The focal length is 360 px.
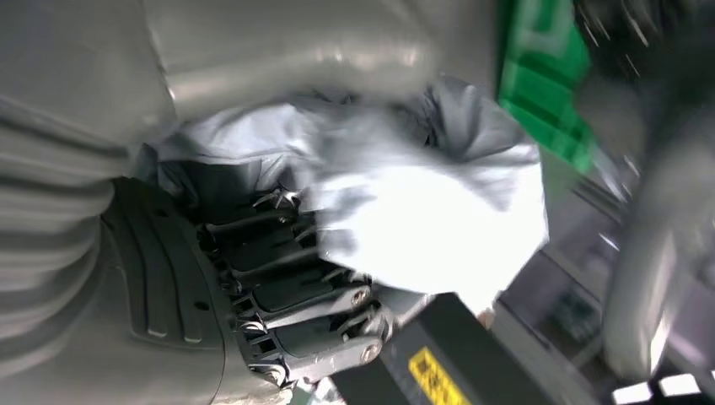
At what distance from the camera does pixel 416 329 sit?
0.334 metres
